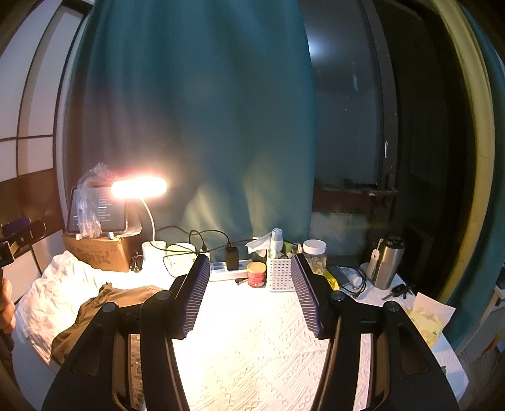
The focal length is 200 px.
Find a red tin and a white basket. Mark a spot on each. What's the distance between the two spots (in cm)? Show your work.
Red tin: at (256, 274), depth ≈ 54.0 cm
White basket: at (281, 275), depth ≈ 51.7 cm
Difference in the image plane ≈ 6.8 cm
Depth difference = 54.0 - 51.7 = 2.3 cm
Total distance = √(difference in the image plane² + depth difference²) = √(6.8² + 2.3²) = 7.2 cm
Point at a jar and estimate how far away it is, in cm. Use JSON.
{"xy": [315, 256], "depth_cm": 50.1}
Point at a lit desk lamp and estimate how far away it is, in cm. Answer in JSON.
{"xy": [139, 188], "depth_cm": 46.1}
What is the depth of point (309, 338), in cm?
35.4
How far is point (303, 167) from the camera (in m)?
0.458
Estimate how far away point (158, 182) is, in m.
0.475
